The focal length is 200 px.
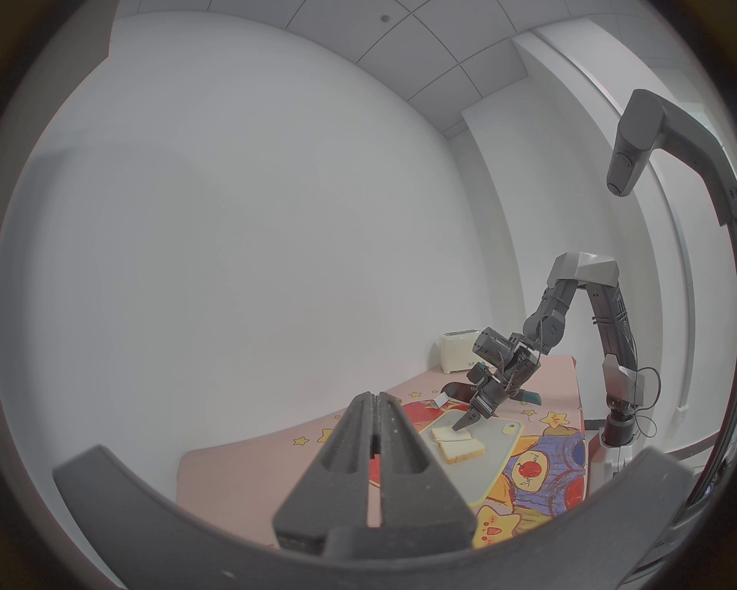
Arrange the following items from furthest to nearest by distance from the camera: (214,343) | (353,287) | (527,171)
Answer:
(527,171), (353,287), (214,343)

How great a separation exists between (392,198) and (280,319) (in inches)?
29.30

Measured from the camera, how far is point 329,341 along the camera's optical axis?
1.907ft

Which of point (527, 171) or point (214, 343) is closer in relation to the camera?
point (214, 343)

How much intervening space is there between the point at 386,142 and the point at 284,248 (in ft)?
3.074

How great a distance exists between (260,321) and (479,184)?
86.08 inches

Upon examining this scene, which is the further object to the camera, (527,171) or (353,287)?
(527,171)

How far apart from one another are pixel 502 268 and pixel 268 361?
1.850 meters

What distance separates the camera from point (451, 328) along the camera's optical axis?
106.7cm

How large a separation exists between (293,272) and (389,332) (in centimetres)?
40.9

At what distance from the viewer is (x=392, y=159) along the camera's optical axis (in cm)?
98.8

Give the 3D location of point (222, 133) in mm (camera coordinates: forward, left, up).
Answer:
(417, 461, 494)

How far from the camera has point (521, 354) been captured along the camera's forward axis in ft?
1.077

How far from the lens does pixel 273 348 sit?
1.543 ft

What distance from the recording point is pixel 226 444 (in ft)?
1.106

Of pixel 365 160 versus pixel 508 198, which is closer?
pixel 365 160

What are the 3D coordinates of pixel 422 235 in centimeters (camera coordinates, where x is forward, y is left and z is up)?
(101.9, -26.2, 31.2)

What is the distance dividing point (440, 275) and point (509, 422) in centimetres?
83.6

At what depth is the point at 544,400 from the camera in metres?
0.379

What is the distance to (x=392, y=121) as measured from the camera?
1111mm

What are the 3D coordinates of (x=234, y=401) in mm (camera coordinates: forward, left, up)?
(381, 324, -252)

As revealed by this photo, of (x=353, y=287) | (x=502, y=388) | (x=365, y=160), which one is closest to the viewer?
(x=502, y=388)

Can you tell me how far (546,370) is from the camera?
0.549m
